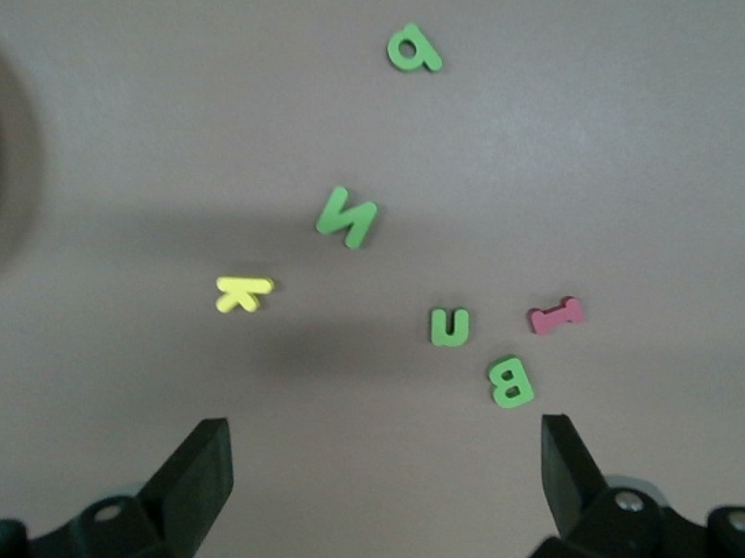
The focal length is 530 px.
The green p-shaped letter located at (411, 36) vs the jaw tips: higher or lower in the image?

higher

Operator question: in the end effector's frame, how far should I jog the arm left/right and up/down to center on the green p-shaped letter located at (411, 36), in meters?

0.006 m to the right / 0.159 m up

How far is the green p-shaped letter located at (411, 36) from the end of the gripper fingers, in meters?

0.234 m

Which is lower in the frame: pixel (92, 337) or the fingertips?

the fingertips

